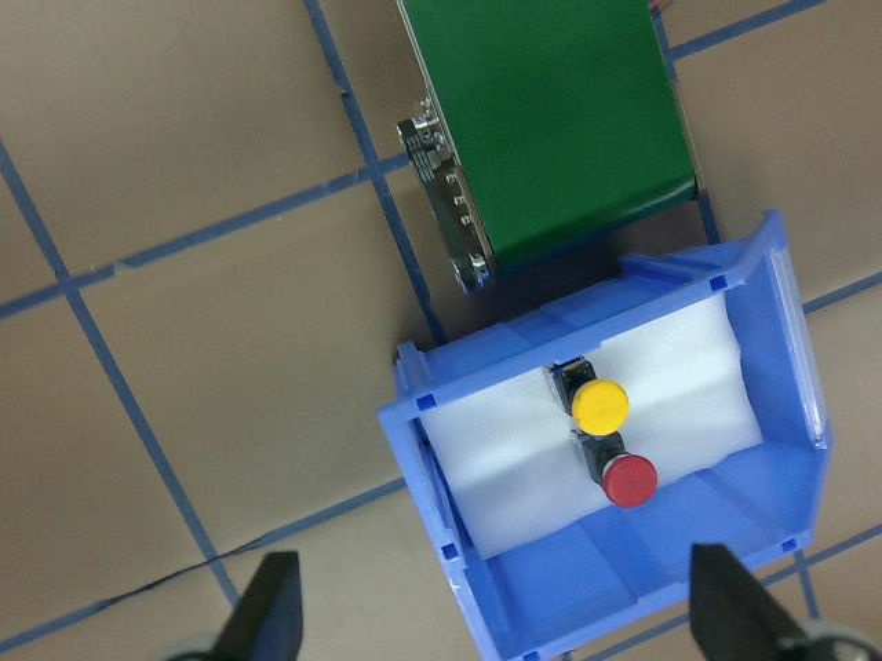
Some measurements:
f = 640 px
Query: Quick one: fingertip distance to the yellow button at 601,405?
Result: 279 mm
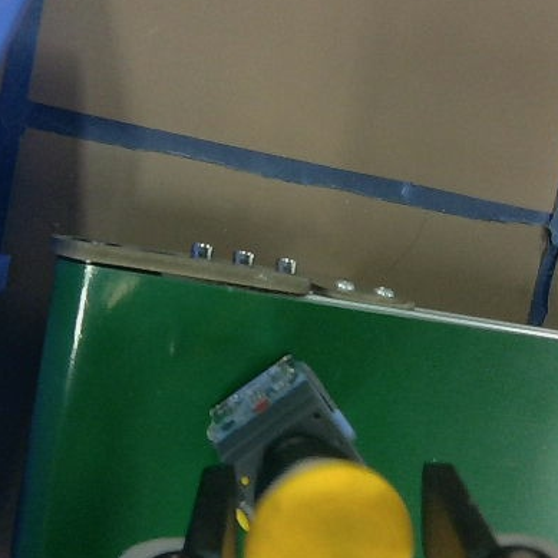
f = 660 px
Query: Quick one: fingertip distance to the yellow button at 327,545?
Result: 12 mm
